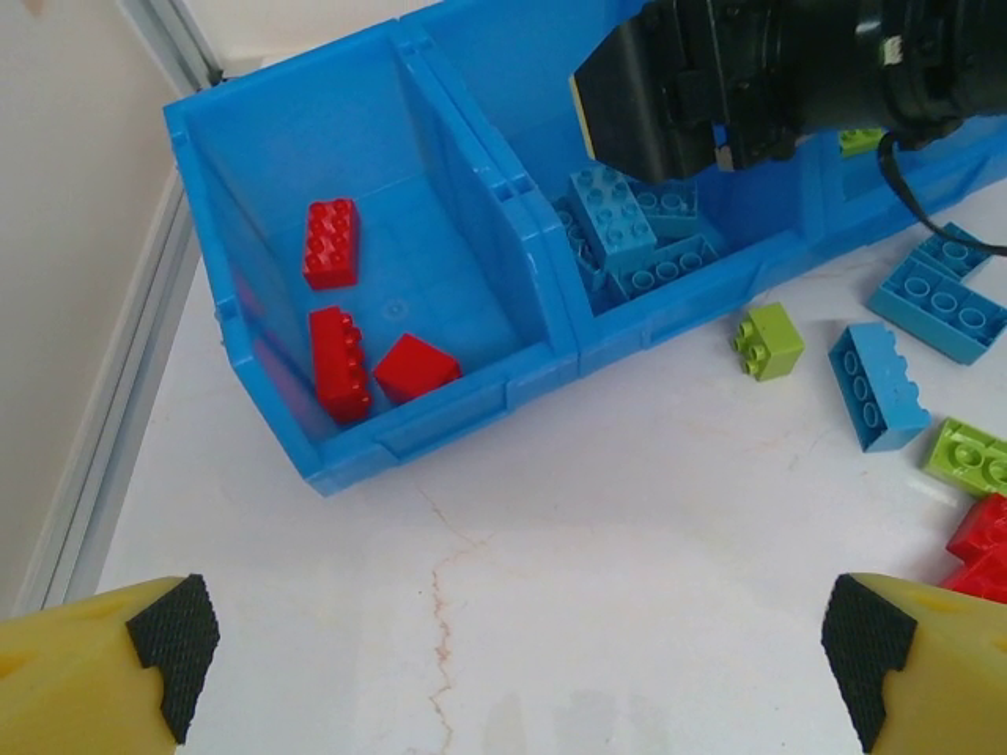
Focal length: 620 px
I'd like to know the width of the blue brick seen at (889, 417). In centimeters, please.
3.3 cm

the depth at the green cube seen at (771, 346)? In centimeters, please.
33.2 cm

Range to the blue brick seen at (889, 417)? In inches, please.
12.0 in

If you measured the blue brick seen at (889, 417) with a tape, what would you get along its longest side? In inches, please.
2.7 in

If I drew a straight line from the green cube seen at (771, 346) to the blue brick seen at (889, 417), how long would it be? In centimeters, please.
6.6 cm

